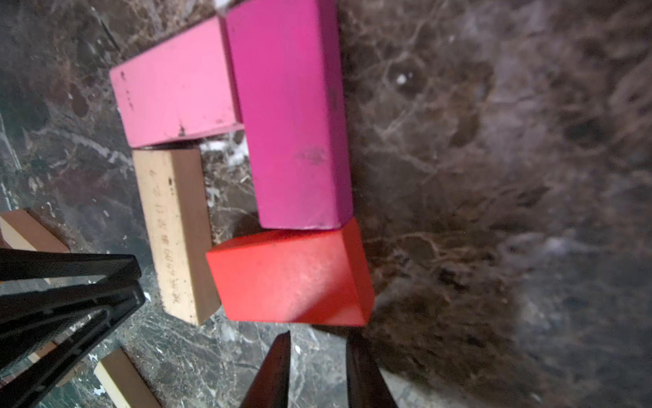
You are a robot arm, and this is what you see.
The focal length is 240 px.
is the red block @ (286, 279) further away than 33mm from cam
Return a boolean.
true

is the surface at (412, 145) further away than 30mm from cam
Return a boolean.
true

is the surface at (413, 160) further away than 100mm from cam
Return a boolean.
false

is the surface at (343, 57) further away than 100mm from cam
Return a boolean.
false

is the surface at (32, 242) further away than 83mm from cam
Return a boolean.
true

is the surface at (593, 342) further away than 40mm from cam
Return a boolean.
true

